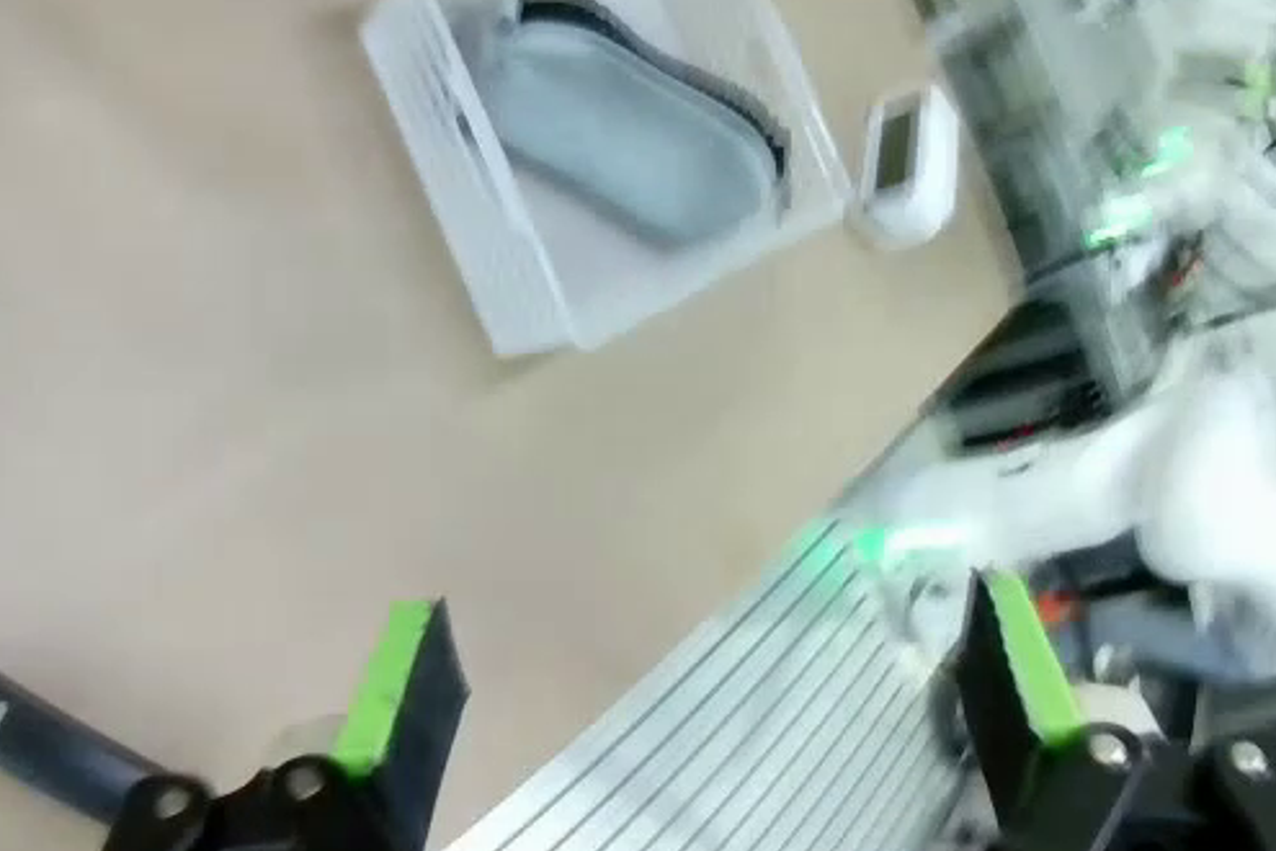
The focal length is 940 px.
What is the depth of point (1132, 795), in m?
0.09
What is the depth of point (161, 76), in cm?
38.9
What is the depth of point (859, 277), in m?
0.78
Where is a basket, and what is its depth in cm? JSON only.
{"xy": [434, 132], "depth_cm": 46.0}
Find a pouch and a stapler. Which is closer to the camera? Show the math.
Pouch: pixel (614, 140), depth: about 51.9 cm
Stapler: pixel (58, 738), depth: about 26.1 cm
Compare the depths: 26.1 < 51.9
Closer: stapler
